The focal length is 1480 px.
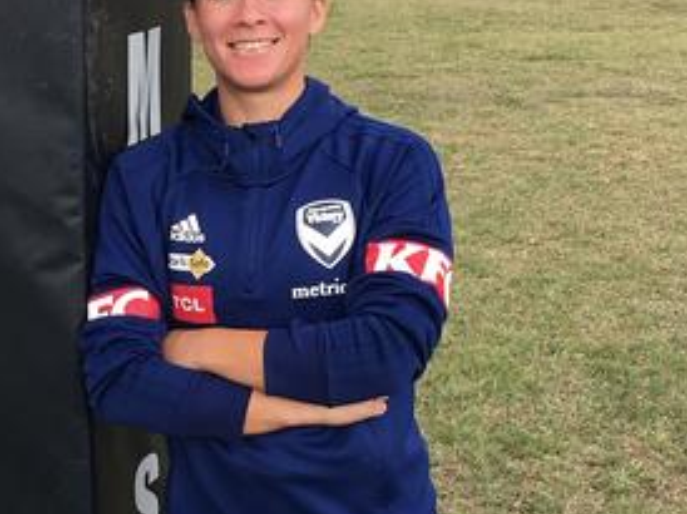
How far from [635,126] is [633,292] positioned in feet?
11.1

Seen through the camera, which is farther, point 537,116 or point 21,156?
point 537,116

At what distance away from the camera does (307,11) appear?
2.02 metres

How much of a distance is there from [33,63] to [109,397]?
45 cm

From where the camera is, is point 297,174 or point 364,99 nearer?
point 297,174

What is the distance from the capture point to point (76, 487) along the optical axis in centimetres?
206

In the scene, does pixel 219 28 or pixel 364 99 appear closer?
pixel 219 28

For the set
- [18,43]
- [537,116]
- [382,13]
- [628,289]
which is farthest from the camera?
[382,13]

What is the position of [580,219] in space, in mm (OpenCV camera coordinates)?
(1118, -175, 7204)

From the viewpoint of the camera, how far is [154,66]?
2.19 metres

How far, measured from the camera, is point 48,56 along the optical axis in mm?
1904

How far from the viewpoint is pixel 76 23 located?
74.3 inches

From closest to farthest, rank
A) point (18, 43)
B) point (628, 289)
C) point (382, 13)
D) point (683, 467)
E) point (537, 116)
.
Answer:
point (18, 43) → point (683, 467) → point (628, 289) → point (537, 116) → point (382, 13)

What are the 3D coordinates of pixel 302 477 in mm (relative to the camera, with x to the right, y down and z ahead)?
(-55, 295, 1977)

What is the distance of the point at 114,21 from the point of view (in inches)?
78.4

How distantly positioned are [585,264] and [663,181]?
1611mm

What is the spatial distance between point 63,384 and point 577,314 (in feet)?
13.2

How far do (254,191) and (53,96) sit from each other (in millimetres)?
291

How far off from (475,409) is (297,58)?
303 cm

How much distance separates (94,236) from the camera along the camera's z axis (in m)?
2.01

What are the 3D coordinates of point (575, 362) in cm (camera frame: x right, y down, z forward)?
(82, 37, 534)

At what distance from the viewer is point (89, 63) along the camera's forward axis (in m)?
1.92

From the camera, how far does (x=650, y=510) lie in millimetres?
4217
